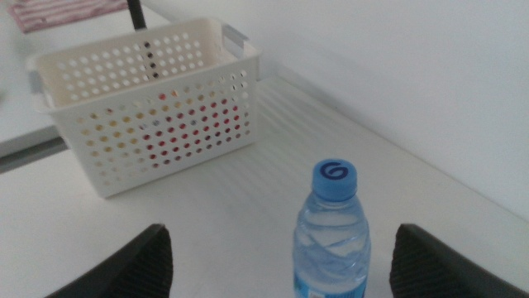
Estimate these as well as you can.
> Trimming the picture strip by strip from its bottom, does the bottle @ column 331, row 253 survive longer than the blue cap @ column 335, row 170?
No
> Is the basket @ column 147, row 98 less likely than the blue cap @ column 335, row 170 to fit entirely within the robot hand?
Yes
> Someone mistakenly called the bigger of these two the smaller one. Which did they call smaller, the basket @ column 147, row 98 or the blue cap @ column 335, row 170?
The basket
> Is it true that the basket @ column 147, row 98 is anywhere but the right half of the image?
Yes
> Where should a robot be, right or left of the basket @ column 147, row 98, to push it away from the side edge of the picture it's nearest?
Left
